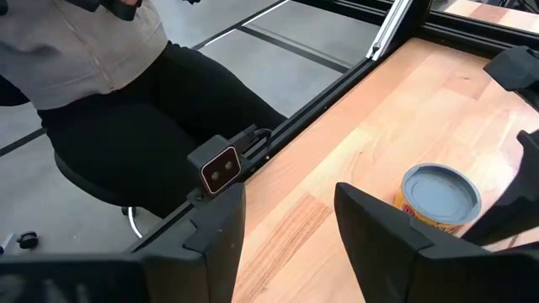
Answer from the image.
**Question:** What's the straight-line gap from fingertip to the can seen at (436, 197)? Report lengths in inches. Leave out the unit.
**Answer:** 7.9

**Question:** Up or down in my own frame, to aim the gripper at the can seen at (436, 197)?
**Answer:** down

